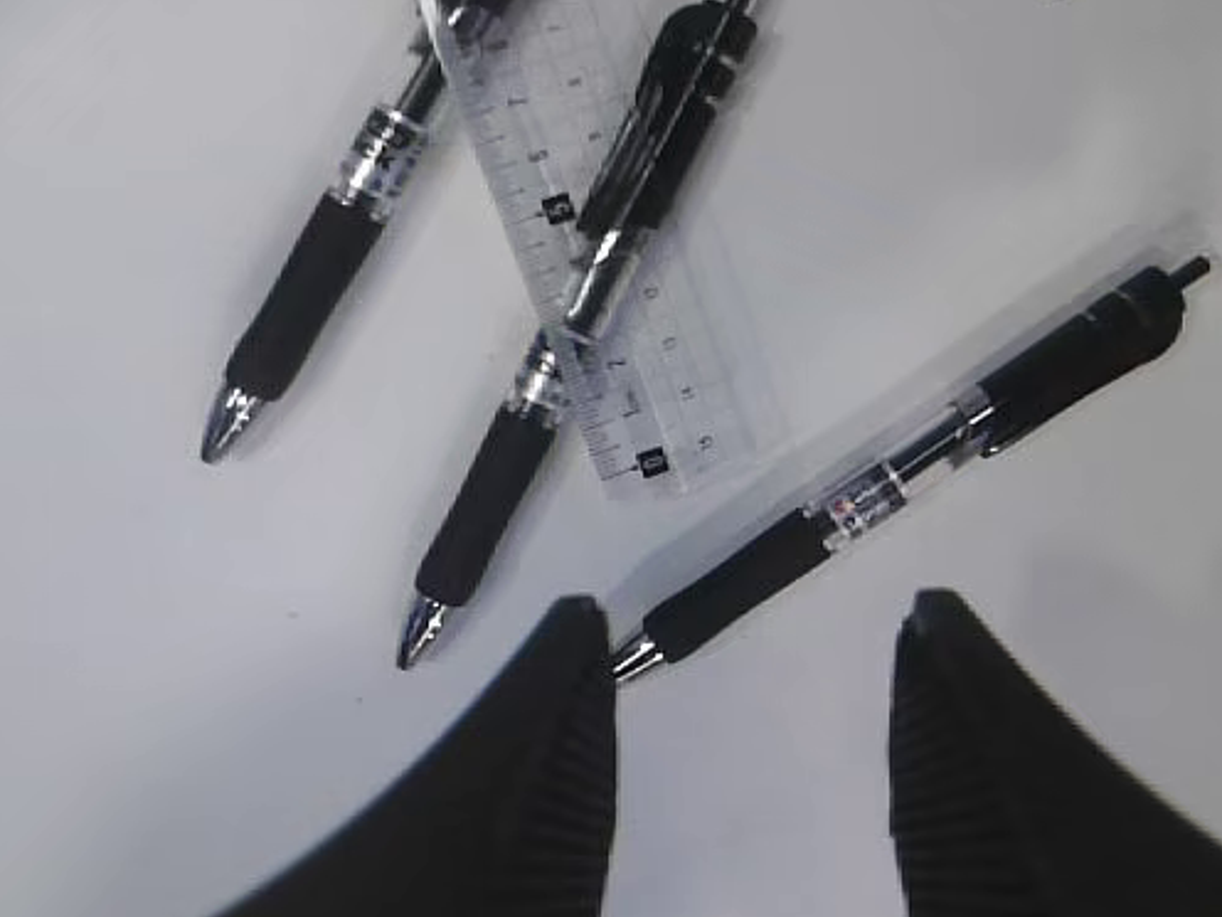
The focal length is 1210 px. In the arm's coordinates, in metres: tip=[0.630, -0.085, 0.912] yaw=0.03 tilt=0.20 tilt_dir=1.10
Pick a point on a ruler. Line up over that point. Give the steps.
Ruler: pixel (572, 178)
Where the gripper would land: (681, 362)
Offset right in the image: about -0.019 m
Offset up in the image: about 0.034 m
Image right, in the arm's axes = (cos(yaw), sin(yaw)) = (cos(0.03), sin(0.03)) = (1.000, 0.030)
Image up, in the arm's axes = (-sin(yaw), cos(yaw)) = (-0.030, 1.000)
Move = offset right * image right + offset up * image up = -0.019 * (1.000, 0.030) + 0.034 * (-0.030, 1.000) = (-0.020, 0.033) m
Goal = tip + move = (0.630, -0.085) + (-0.020, 0.033) = (0.610, -0.052) m
Distance to move = sqrt((-0.020)^2 + 0.033^2) = 0.039 m
Lined up already (within 0.02 m)? 0.039 >= 0.02, so no
